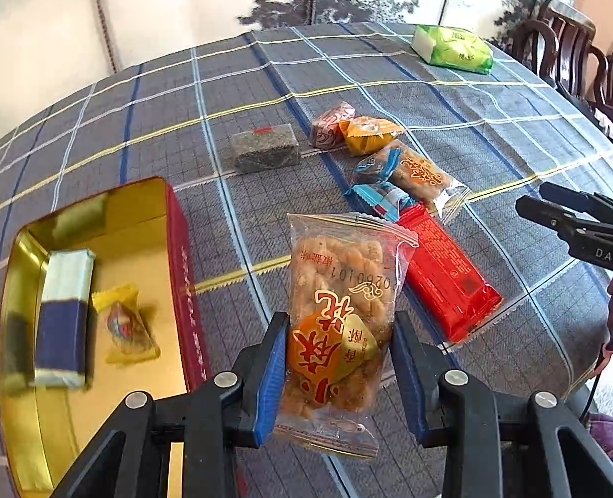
- the spot at pixel [586, 199] z distance from camera: 0.205m
- farther object (the spot at pixel [312, 237] | the spot at pixel [462, 45]): The spot at pixel [462, 45]
- depth at the spot at pixel [320, 9]: 0.609m
- d(the spot at pixel [462, 45], the spot at pixel [312, 237]): 0.522m
- direct distance the spot at pixel [546, 213]–the spot at pixel [479, 134]: 0.191m
